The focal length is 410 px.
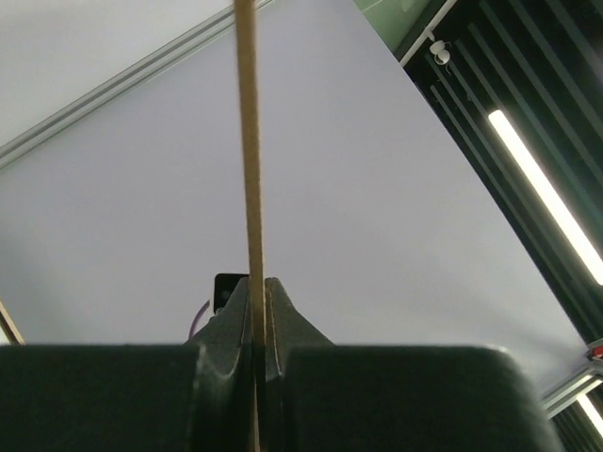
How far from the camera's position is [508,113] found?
2.329 meters

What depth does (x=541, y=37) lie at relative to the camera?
72.27 inches

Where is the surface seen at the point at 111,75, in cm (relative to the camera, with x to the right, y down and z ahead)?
(-38.8, -30.7, 79.6)

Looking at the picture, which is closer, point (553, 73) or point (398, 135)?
point (398, 135)

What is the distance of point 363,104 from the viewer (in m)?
0.852

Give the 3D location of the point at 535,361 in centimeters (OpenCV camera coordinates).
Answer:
(47.5, 27.6, 85.7)

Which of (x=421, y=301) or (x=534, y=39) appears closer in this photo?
(x=421, y=301)

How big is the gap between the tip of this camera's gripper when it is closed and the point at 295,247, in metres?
0.671

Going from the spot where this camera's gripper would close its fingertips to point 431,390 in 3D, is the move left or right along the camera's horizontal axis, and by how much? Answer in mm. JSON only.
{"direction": "right", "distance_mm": 25}

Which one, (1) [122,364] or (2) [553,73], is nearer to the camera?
(1) [122,364]

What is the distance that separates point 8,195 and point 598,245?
2.631 metres

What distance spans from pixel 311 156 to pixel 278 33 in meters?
0.269

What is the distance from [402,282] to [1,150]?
2.805ft

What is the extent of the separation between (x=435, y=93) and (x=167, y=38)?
2.291 metres

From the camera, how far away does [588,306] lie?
2.537 m

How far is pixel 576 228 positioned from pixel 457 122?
3.102ft

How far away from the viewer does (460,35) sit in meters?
2.287

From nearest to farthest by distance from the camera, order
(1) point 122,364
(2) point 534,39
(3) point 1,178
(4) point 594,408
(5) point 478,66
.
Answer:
(1) point 122,364
(3) point 1,178
(2) point 534,39
(5) point 478,66
(4) point 594,408

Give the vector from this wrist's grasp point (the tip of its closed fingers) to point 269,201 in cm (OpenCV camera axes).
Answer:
(-5.1, -6.9, 67.1)

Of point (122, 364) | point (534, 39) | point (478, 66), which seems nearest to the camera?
point (122, 364)

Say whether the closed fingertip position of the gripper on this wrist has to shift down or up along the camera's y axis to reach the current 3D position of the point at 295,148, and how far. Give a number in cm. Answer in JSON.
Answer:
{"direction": "up", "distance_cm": 17.9}

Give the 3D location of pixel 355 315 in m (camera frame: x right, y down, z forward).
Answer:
(0.106, 0.181, 0.822)

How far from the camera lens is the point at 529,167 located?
92.32 inches

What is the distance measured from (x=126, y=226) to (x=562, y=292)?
2800 millimetres

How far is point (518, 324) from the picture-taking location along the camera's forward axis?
2.813ft

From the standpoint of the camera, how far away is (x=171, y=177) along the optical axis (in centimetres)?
83.2

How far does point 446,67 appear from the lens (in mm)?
2511
